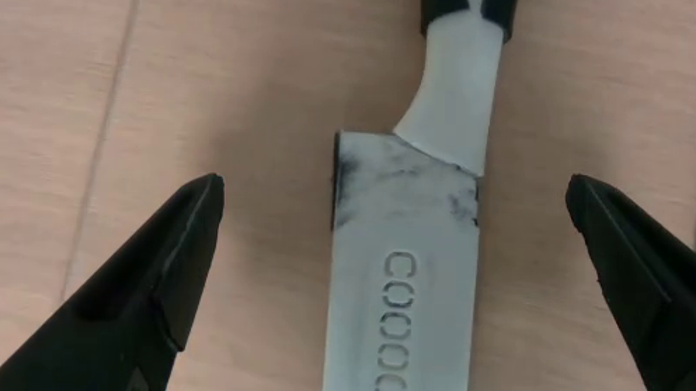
Operator: Could you check if the knife at (400, 268) is closer to the camera than 0.09 metres? (yes/no)
Robot: no
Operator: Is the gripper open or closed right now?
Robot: The gripper is open.
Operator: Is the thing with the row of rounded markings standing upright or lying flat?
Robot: It is lying flat.
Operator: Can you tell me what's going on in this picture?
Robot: A knife with a wide, pale blade and a white and black handle is on a light wood-look surface. Two black gripper fingers reach in from the left and right, one on each side of the knife. The blade has a row of rounded markings and some dark smudges near the handle.
Operator: The point at (570, 374): more than 0.3 metres from the lens or not? (yes/no)
Robot: no
Operator: How far is the knife at (400, 268) located from the point at (281, 53)?
Robot: That's roughly 0.092 metres.
